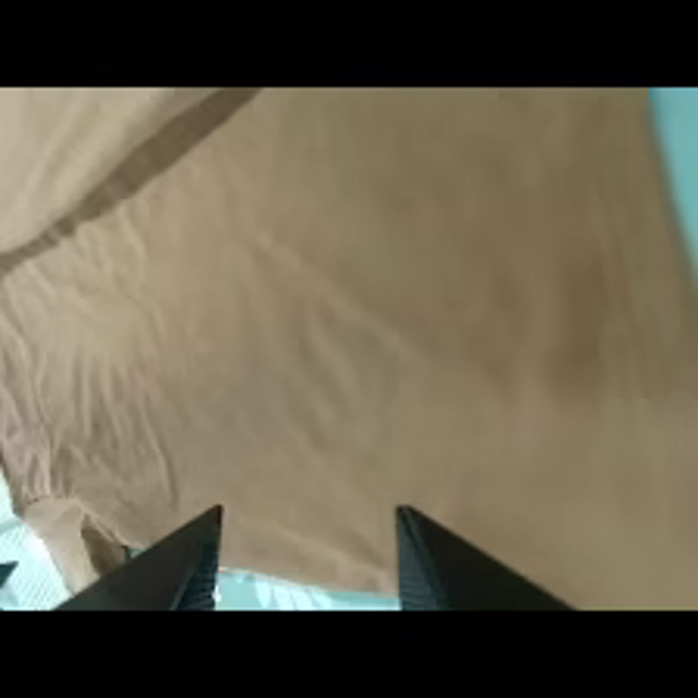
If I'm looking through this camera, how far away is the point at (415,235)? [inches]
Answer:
~9.2 inches
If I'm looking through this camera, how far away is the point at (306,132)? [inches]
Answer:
~10.1 inches
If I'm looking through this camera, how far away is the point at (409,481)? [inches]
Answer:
~10.7 inches
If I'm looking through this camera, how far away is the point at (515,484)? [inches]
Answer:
~9.2 inches
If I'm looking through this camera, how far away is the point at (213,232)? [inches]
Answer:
~12.6 inches
